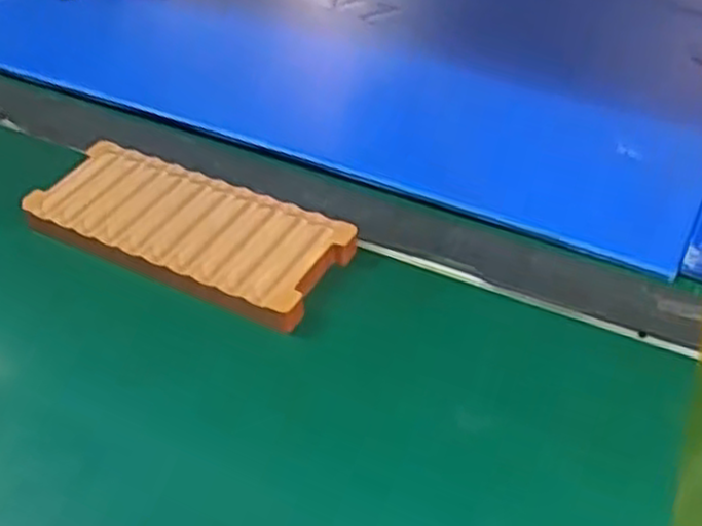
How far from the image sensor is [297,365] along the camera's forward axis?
1.221 ft

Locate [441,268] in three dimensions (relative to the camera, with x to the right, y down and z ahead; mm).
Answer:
(47, 5, 421)

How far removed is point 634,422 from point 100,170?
316 mm

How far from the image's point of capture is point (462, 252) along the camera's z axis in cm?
43.0

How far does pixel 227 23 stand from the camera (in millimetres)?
693

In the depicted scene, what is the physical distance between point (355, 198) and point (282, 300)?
0.099 m

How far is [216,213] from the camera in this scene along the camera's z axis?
0.429 metres

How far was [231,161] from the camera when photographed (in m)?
0.485

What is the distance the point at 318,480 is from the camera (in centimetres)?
32.7

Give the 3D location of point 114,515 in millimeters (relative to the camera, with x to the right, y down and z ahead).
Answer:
(-98, 104, 309)

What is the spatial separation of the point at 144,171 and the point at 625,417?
289mm

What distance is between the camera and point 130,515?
310 mm

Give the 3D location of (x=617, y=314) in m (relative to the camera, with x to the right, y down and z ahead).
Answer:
(0.130, 0.027, 0.395)

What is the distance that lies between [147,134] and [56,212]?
0.100 meters

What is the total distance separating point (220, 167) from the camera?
0.476 metres

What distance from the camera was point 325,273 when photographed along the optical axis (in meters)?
0.411
